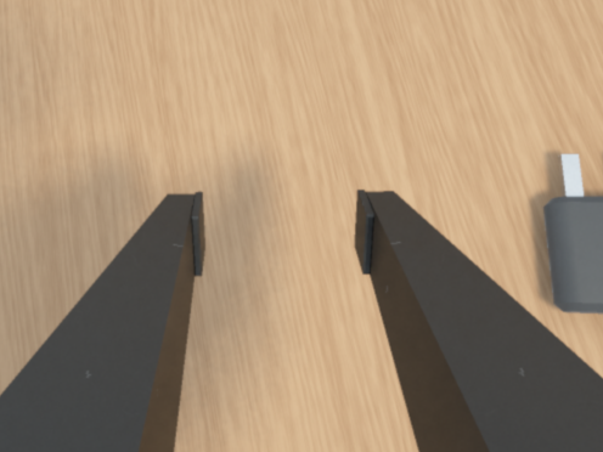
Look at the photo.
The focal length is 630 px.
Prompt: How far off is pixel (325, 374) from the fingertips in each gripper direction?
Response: right by 22 mm, down by 92 mm, forward by 41 mm

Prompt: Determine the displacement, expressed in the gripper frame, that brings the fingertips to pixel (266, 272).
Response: left by 0 mm, down by 64 mm, forward by 69 mm

